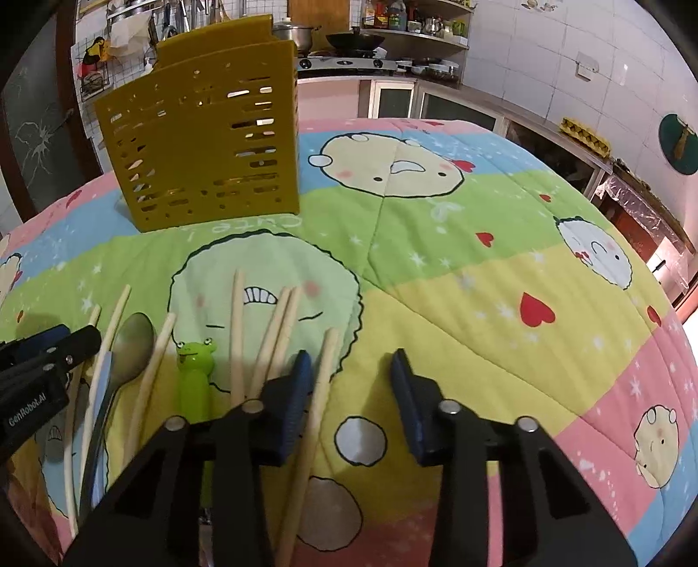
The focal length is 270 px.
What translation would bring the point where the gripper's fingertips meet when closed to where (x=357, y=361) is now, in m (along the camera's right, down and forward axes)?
(0.003, -0.001, -0.008)

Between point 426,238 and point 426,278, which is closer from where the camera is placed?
point 426,278

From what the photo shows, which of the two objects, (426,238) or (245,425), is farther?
(426,238)

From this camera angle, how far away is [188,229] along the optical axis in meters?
0.180

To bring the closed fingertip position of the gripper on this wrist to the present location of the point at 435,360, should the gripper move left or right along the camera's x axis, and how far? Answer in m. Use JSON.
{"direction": "right", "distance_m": 0.040}

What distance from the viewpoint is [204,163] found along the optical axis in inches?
6.08

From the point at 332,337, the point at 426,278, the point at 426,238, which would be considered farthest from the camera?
the point at 426,238

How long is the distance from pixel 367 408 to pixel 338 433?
0.017m

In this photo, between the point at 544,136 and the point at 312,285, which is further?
the point at 544,136

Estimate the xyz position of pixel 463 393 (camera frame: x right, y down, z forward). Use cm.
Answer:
(5.3, 5.0, 11.0)

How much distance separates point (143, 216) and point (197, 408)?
0.569 ft

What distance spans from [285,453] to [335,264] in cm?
11.3

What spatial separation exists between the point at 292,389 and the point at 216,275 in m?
0.094

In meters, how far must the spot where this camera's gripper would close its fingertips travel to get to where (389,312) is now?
0.032

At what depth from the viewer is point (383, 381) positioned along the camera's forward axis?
0.115 metres

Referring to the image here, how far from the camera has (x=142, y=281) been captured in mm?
143

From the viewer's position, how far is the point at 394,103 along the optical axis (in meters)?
1.186

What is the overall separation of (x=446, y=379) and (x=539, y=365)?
58mm

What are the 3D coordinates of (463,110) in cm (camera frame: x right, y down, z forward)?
(56.5, -87.9, 104.2)

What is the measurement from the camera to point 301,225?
184 millimetres

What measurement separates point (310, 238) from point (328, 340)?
0.076 metres

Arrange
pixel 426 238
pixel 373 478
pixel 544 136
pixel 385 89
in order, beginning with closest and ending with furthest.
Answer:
pixel 373 478, pixel 426 238, pixel 544 136, pixel 385 89

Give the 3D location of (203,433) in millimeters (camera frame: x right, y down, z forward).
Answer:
(-46, 47, 67)

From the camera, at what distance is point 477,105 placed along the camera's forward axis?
3.158 feet

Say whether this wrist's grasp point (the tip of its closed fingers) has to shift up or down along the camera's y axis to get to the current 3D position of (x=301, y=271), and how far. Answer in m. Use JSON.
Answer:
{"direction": "up", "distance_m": 0.045}

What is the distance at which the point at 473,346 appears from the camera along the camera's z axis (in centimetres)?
12.5

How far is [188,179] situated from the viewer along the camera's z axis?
0.160 metres
